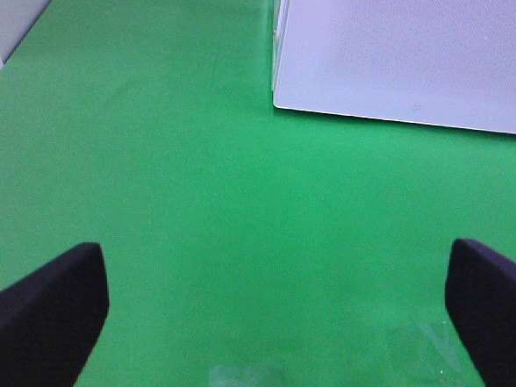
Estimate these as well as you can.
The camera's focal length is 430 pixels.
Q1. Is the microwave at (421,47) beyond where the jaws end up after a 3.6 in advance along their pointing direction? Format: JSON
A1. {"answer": true}

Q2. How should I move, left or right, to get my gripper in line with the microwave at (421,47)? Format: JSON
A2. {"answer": "right"}

